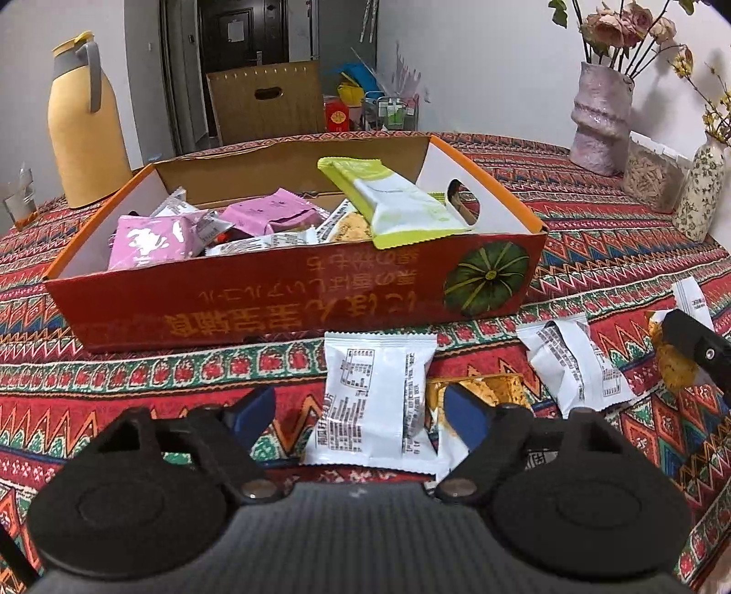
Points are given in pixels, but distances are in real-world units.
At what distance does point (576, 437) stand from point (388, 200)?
0.497ft

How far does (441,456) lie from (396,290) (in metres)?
0.10

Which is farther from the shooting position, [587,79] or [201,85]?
[201,85]

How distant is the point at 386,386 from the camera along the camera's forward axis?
163mm

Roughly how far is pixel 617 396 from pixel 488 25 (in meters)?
1.44

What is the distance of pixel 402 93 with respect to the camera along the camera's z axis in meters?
2.00

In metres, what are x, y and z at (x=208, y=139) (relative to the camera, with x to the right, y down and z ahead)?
(-2.021, -2.206, 3.822)

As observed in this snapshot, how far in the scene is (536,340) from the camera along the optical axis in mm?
189

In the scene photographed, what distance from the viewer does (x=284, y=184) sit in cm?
36.6

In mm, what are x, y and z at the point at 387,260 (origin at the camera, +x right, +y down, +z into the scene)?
(14, -24, 179)

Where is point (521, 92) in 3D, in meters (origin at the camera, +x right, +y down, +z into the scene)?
(0.552, -0.733, 0.912)

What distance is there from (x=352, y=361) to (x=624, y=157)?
77.4 centimetres

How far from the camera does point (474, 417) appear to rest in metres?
0.11

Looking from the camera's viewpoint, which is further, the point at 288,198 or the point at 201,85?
the point at 201,85

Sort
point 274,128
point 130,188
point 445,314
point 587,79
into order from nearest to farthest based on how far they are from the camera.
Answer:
1. point 445,314
2. point 130,188
3. point 587,79
4. point 274,128

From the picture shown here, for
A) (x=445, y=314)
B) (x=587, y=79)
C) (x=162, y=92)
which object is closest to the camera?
(x=445, y=314)

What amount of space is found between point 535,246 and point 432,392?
0.361 feet

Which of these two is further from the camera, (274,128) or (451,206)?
(274,128)

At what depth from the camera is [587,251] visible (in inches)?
12.13

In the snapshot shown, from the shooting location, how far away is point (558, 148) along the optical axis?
2.218 ft

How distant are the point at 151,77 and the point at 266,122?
2.35m

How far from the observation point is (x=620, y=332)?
0.21 metres

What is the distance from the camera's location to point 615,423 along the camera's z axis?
0.16 meters
